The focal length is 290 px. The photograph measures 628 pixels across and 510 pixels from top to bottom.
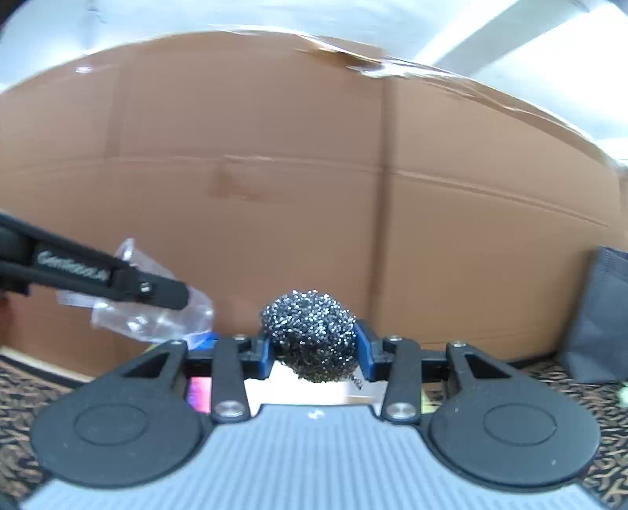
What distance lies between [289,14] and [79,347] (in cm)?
131.9

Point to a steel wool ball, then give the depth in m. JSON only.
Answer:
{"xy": [310, 337], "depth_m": 0.112}

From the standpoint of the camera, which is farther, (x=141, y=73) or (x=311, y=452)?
(x=141, y=73)

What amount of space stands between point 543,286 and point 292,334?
43.1 centimetres

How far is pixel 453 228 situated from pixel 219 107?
29.4 centimetres

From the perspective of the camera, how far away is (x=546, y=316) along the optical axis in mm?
362

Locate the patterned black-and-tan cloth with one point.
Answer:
(581, 396)

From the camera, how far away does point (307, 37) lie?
26.0 cm

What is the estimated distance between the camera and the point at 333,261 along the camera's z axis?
31.1 centimetres

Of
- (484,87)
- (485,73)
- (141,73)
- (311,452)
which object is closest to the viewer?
(311,452)

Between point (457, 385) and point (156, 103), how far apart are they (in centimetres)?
35.0

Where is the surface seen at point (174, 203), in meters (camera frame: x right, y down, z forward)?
(-0.150, -0.061, 0.277)

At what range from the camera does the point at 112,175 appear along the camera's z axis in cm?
25.9

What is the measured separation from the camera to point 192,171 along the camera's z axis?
273 millimetres

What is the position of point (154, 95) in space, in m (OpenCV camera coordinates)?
(-0.181, -0.183, 0.250)

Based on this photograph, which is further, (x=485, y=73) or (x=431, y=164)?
(x=485, y=73)

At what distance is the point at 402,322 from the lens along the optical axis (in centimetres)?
33.0

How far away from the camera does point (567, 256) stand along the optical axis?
35.1 cm

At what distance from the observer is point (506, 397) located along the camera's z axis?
54mm
